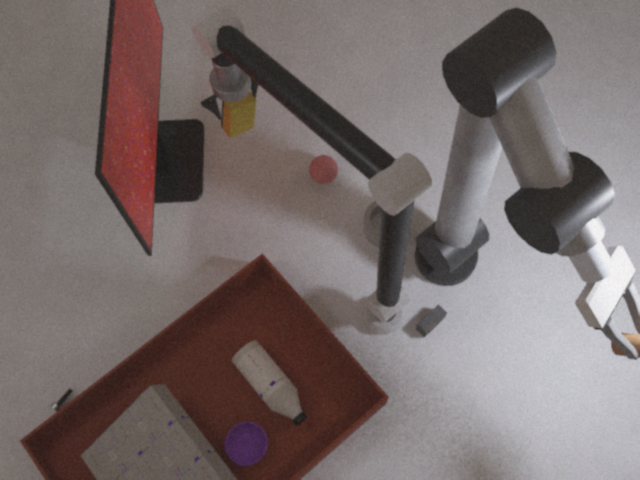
<question>How far from the camera would you say the ball at (323, 169) is? Use a full sentence.</question>
<answer>The image puts the ball at (323, 169) at a depth of 1.63 metres.</answer>
<question>What's the distance between the bowl at (246, 443) and the ball at (323, 169)? Use a full sentence.</question>
<answer>The distance from the bowl at (246, 443) to the ball at (323, 169) is 0.61 metres.</answer>
<question>I'd like the distance from the camera to the bottle at (269, 381). Use a full sentence.</question>
<answer>The camera depth at the bottle at (269, 381) is 1.44 metres.</answer>
<question>Not the pixel distance, the real one: how far is the bottle at (269, 381) from the spot at pixel (302, 321)? Use a full sentence.</question>
<answer>Taking depth into account, the bottle at (269, 381) and the spot at pixel (302, 321) are 0.17 metres apart.</answer>
